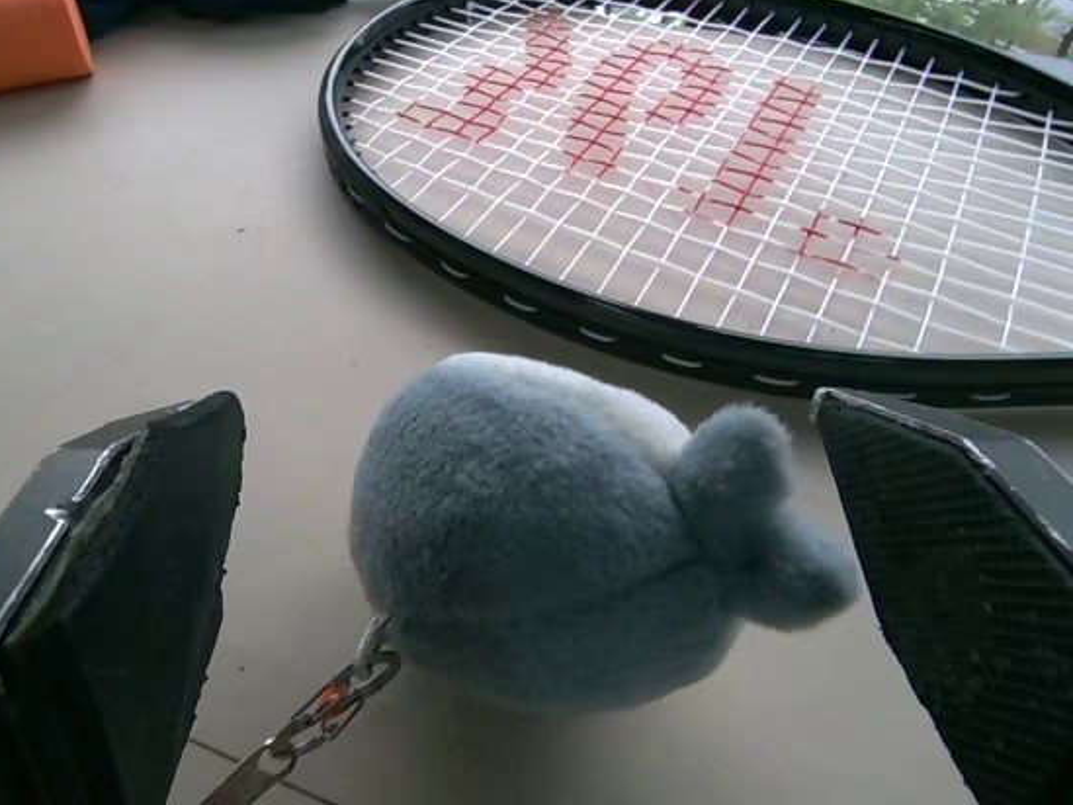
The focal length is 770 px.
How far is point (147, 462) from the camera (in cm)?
7.3
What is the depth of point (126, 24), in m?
0.406
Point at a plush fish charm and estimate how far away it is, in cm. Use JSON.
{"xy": [567, 550], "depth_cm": 11.2}
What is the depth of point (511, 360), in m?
0.132
